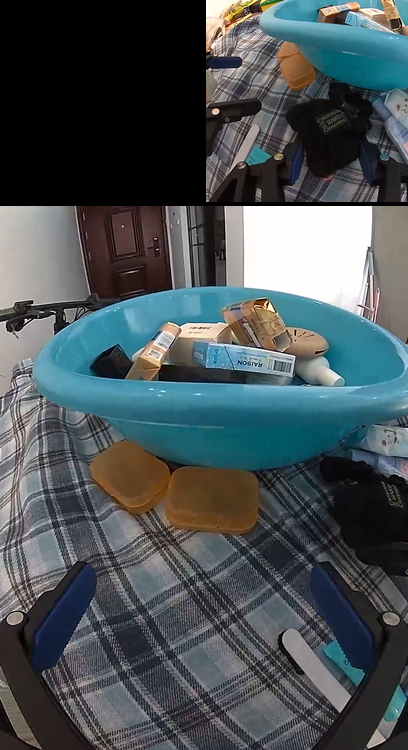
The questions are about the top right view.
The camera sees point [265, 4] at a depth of 396 millimeters.
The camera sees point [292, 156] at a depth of 84 millimeters.
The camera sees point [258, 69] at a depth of 221 millimeters.
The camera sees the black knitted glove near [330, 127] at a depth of 95 millimeters.
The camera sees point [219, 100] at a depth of 193 millimeters.
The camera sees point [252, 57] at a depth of 235 millimeters.
